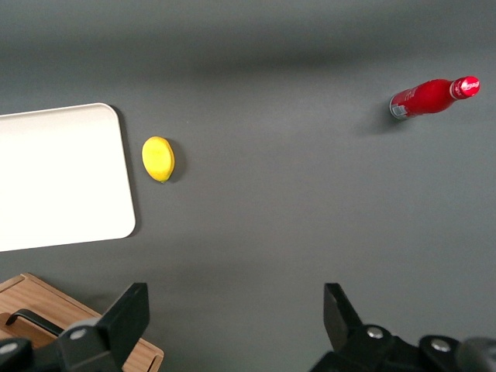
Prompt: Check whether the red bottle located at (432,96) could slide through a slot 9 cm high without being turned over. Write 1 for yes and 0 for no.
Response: 0

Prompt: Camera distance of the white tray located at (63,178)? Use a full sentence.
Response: The white tray located at (63,178) lies at roughly 60.0 cm from the camera.

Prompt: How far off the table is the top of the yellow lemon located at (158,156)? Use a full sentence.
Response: The top of the yellow lemon located at (158,156) is 4.1 cm above the table.

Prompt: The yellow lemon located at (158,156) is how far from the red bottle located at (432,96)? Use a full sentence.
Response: The segment joining the red bottle located at (432,96) and the yellow lemon located at (158,156) has a length of 46.7 cm.

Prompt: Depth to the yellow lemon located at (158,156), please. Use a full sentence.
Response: From the lens, the yellow lemon located at (158,156) is about 55.9 cm away.

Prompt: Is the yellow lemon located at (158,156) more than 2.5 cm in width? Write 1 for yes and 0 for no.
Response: 1

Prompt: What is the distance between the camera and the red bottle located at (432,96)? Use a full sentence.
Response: The camera sees the red bottle located at (432,96) at a depth of 44.3 cm.

